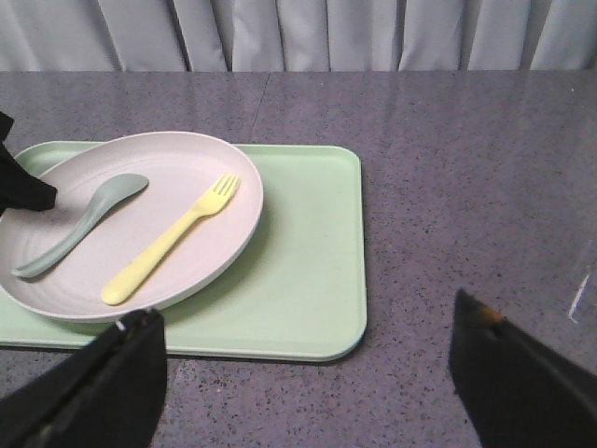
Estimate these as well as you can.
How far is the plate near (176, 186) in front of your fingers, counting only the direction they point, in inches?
That'd be 13.7 in.
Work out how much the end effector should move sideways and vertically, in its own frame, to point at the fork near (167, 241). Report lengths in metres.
Shift 0.117 m left and 0.093 m down.
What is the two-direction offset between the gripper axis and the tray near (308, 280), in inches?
Go 0.2 in right and 4.3 in down.
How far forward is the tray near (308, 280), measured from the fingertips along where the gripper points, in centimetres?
Estimated 22.7 cm.
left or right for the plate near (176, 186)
left
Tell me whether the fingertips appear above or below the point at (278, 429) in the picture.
In the picture, the fingertips are above the point at (278, 429).
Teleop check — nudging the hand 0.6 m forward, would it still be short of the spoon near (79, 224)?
no
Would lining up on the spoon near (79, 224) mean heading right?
no
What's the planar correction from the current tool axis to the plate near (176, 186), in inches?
You'd move 5.0 in left and 2.6 in down.
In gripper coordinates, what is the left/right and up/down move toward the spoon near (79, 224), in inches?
You'd move 8.0 in left and 3.4 in down.
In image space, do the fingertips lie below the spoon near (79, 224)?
Yes.
